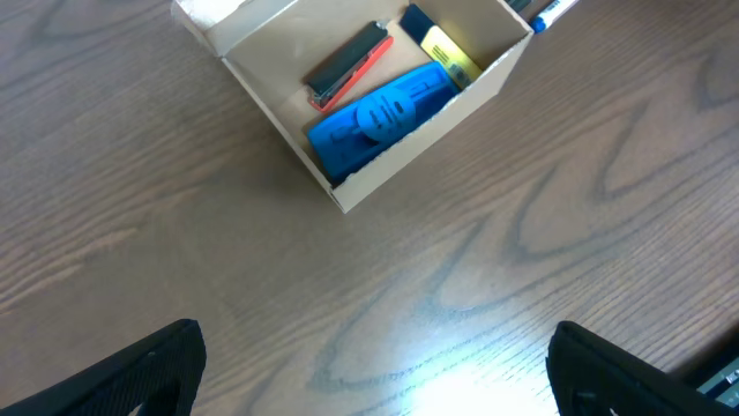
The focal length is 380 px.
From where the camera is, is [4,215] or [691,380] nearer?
[691,380]

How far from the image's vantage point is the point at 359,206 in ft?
1.171

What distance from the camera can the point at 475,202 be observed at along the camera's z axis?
0.352 meters

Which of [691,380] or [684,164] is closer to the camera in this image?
[691,380]

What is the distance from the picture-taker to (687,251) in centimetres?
33.5

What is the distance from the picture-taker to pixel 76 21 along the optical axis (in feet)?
1.342

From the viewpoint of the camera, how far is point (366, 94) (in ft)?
1.225

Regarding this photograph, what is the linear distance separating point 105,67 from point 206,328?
0.977ft

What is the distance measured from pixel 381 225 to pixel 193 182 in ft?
0.627

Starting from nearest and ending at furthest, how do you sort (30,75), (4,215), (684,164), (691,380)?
(691,380), (684,164), (4,215), (30,75)

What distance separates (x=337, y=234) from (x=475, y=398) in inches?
7.39

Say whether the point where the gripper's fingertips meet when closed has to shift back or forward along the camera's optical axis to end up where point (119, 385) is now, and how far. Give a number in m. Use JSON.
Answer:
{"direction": "back", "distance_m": 0.029}

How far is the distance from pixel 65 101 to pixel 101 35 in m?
0.082

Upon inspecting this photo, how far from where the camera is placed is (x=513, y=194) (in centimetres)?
35.2

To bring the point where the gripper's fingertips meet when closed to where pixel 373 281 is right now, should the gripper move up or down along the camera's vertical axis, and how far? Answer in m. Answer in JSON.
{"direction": "down", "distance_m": 0.033}

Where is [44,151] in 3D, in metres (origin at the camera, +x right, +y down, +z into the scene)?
(-0.339, -0.059, 0.383)

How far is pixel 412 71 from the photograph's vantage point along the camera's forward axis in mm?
366

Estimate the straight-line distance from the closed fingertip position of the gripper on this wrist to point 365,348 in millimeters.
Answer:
256

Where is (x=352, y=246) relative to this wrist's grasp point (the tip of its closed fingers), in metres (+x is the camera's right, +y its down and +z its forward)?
(-0.017, 0.001, 0.255)

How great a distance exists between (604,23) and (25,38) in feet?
2.023

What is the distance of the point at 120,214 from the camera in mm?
367

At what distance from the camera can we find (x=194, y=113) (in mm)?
382

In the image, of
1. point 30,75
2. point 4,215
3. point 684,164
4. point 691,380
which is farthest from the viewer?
point 30,75

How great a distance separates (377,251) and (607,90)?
27.6 centimetres

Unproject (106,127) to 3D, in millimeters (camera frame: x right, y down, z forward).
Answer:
(-275, -84, 385)

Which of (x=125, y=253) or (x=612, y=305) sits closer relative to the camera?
(x=612, y=305)

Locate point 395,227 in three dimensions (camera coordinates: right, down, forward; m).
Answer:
(0.022, 0.017, 0.352)
